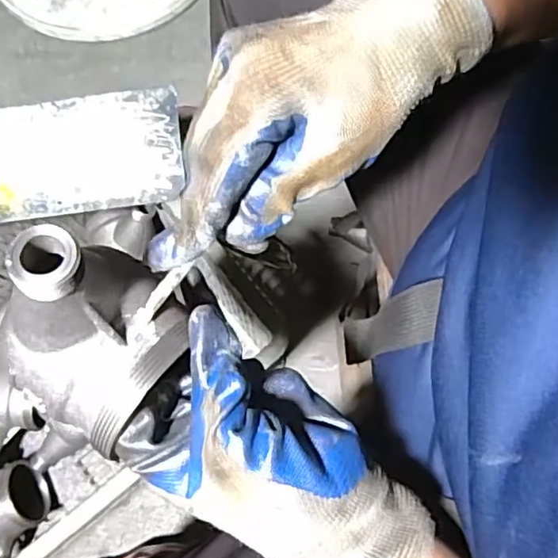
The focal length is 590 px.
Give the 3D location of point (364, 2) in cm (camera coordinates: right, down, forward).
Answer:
(3.4, -11.2, 24.2)

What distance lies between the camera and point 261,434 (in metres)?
0.241

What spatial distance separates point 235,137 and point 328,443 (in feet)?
0.446

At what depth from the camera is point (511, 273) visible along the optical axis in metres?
0.236

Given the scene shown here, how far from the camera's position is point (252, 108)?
0.728ft

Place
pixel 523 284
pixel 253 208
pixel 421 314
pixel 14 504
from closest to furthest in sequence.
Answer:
pixel 523 284
pixel 253 208
pixel 421 314
pixel 14 504

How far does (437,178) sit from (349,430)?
0.227 meters

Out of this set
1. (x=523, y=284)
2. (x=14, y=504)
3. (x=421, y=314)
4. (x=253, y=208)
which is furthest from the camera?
(x=14, y=504)

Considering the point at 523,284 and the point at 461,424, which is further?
the point at 461,424

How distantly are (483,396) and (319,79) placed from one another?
0.138m

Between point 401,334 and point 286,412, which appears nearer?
point 286,412

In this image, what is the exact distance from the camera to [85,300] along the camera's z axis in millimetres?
228

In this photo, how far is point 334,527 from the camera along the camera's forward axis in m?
0.244

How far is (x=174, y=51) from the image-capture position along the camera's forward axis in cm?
89.1

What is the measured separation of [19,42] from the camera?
2.897 ft

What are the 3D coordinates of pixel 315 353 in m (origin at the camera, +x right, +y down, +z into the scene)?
(0.048, 0.100, 0.794)

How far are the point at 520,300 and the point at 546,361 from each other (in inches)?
0.96

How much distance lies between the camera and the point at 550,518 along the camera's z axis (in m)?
0.197

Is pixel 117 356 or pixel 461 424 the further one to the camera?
pixel 461 424

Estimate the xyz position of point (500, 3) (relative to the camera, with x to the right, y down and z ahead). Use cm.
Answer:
(9.3, -11.6, 25.6)

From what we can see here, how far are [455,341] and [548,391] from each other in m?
0.075

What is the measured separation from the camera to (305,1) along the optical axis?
1.410 ft

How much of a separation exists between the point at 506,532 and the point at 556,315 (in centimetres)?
8.0
